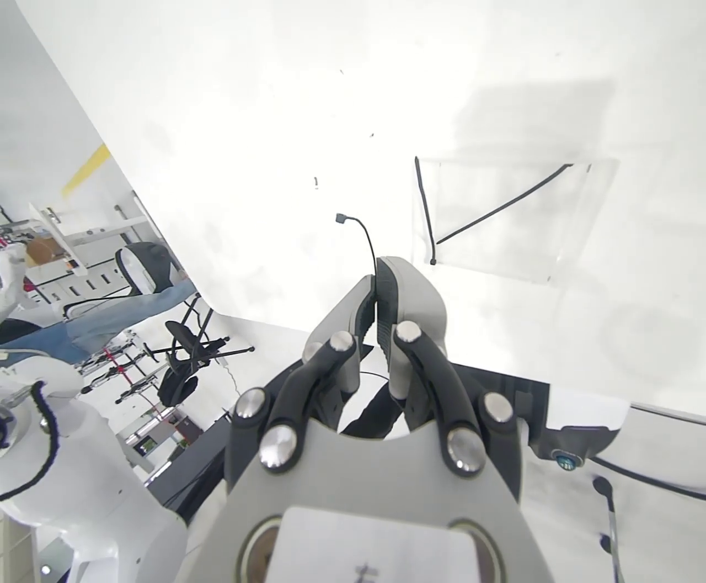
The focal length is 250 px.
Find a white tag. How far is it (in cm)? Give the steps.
Position in the image: (320, 545)
Edges: (276, 544), (474, 544)
Span in the image = 474 − 276 = 198 px
Actual span ≈ 3.5 cm
Distance from the camera = focal length × actual span ÷ span in the image = 250 × 3.5 ÷ 198 = 4.4 cm
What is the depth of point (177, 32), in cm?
24.3
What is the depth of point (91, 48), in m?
0.331
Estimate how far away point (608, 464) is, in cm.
97.8
